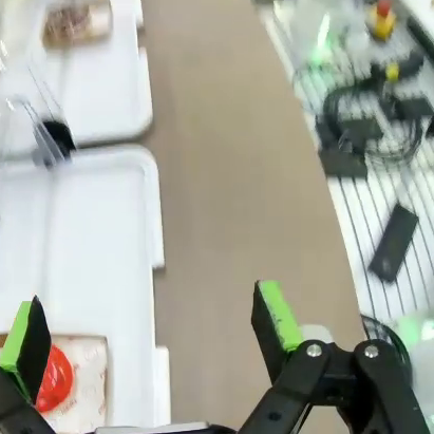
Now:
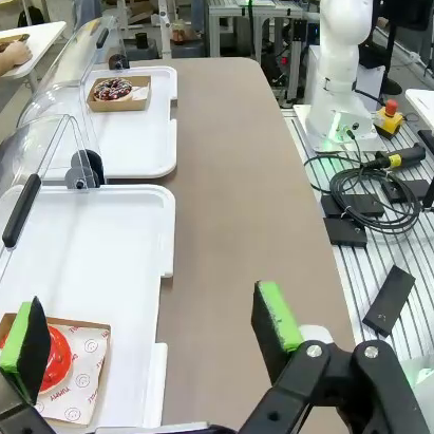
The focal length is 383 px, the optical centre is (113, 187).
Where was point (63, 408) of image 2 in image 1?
[74, 421]
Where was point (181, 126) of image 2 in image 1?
[152, 59]
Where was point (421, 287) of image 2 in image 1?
[426, 225]
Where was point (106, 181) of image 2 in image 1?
[77, 149]
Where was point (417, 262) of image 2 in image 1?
[421, 195]
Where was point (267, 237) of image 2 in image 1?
[264, 200]
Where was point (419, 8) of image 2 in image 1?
out of view
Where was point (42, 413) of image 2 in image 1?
[57, 429]
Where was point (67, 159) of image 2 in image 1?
[28, 131]
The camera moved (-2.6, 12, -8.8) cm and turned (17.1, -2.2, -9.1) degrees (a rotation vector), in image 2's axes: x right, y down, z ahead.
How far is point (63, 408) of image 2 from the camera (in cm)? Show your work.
Match in image 1: (74, 421)
Lens distortion: too large to triangulate
Depth ≈ 38.5 cm
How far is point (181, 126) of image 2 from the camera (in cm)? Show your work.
Match in image 1: (152, 59)
Lens distortion: too large to triangulate
Depth ≈ 79.3 cm
